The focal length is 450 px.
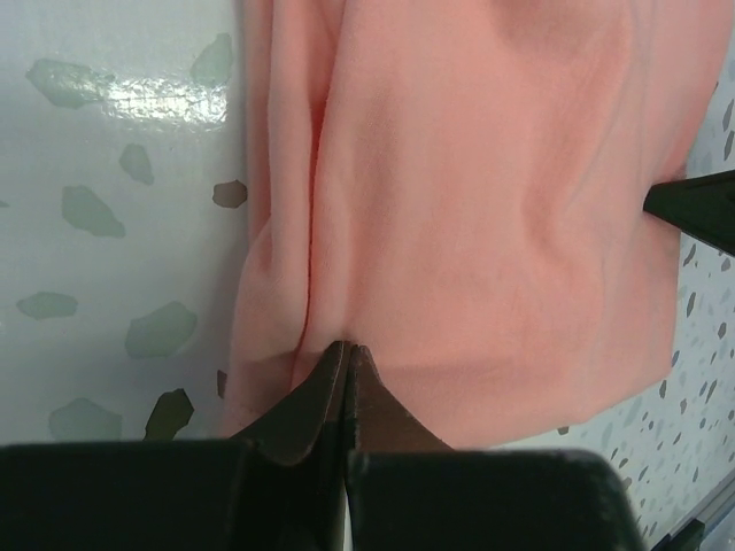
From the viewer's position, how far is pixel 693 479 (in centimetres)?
46.9

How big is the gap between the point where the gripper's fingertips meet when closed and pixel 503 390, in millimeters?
77

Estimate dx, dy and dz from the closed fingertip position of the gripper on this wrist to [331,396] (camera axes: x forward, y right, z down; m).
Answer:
(-0.052, -0.001, 0.001)

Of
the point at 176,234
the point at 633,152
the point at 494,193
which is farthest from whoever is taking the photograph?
the point at 633,152

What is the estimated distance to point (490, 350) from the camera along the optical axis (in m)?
0.182

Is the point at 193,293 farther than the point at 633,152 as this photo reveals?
No

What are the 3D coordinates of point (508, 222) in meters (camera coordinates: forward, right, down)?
(0.176, 0.052, -0.022)

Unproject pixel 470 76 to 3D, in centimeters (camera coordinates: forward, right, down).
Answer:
(15.3, 3.3, -7.0)

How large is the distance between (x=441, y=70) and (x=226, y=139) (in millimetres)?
72

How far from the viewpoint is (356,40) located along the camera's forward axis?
12.3 centimetres

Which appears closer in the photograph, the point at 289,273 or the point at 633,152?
the point at 289,273

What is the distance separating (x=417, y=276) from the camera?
0.155 m

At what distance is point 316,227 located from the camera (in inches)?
5.21

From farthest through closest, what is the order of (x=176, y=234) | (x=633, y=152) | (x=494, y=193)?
(x=633, y=152) > (x=494, y=193) > (x=176, y=234)

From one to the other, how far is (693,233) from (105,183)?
255 millimetres

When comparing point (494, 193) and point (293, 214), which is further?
point (494, 193)

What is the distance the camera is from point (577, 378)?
216 millimetres

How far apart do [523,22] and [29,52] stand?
0.149m

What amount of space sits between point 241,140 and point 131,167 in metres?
0.029

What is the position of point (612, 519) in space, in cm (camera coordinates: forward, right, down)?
(3.0, 1.6, 1.6)

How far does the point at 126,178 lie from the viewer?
0.110 meters

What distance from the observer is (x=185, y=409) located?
133 millimetres

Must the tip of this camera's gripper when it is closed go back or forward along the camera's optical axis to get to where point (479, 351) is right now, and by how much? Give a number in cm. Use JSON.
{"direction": "forward", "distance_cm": 3.0}

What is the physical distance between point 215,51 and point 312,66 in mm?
26

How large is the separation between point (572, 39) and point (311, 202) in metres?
0.123

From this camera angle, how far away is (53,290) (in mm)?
107

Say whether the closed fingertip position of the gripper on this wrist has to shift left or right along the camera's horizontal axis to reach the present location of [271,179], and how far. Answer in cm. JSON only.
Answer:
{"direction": "left", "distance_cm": 2.1}
